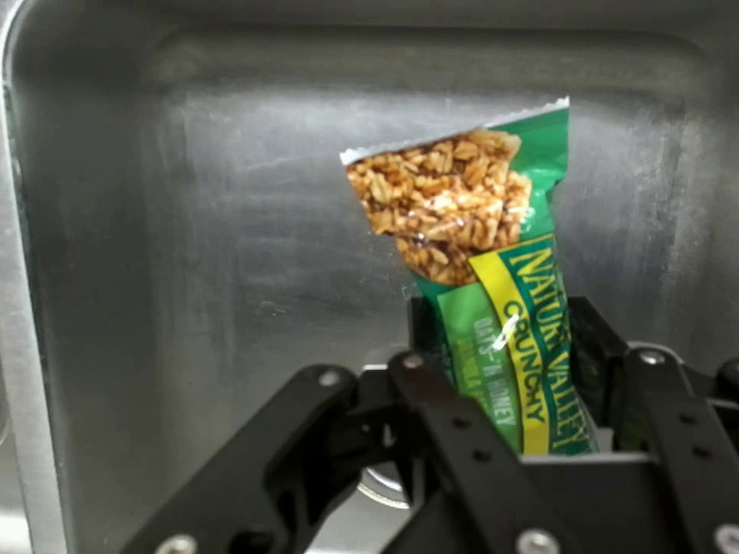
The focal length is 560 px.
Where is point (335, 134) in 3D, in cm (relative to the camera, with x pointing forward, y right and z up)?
(36.1, -2.2, 9.2)

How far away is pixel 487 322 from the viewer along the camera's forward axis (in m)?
0.15

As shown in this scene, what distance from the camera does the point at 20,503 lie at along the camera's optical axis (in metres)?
0.50

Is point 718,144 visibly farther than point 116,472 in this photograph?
No

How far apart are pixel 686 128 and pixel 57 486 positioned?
0.41 m

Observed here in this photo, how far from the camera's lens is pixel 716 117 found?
0.999 feet

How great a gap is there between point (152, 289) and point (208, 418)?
11.3 cm

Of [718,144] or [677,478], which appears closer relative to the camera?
[677,478]

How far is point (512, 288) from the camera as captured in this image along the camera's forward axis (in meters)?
0.15

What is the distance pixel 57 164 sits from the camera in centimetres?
29.2

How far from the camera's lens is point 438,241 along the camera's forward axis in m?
0.15

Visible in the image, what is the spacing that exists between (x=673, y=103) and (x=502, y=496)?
0.32 metres

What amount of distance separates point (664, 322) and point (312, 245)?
23.7 cm

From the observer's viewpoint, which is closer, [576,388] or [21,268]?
[576,388]

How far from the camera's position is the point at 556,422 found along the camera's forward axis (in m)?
0.15

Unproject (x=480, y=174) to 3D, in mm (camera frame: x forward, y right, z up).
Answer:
(148, 30, 27)

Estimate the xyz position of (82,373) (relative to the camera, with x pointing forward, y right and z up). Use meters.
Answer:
(0.324, -0.160, -0.054)

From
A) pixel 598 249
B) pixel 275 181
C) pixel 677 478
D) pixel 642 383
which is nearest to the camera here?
pixel 677 478

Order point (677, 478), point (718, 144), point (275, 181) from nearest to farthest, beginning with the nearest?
point (677, 478), point (718, 144), point (275, 181)

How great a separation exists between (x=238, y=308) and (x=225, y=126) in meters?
0.13

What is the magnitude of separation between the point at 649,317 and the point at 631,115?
0.13m

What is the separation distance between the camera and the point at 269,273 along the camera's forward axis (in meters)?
0.40

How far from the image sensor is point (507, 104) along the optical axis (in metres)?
0.34
